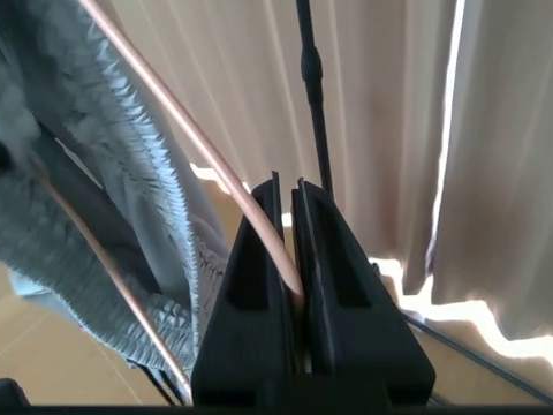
Q1. Could you check which is nearer to the camera, pixel [385, 225] or pixel [521, 66]?
A1. Pixel [521, 66].

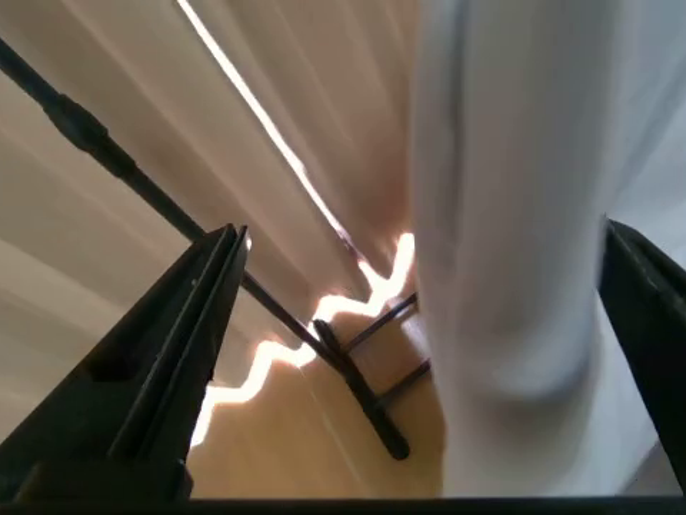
Q2. Could you check which is nearer to the camera, pixel [359, 482] or pixel [40, 281]?
A2. Pixel [40, 281].

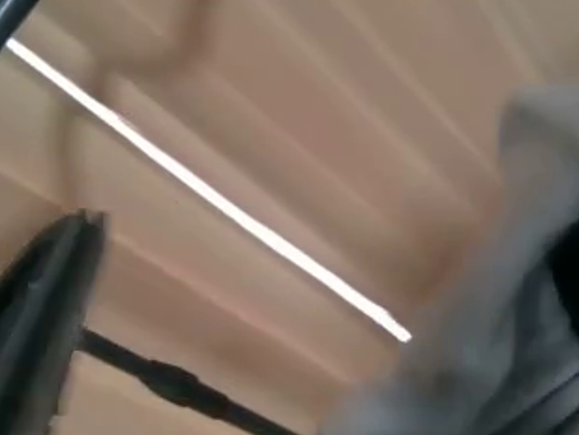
Q3. Could you check which is nearer to the camera, pixel [143, 319] or pixel [133, 79]?
A3. Pixel [133, 79].

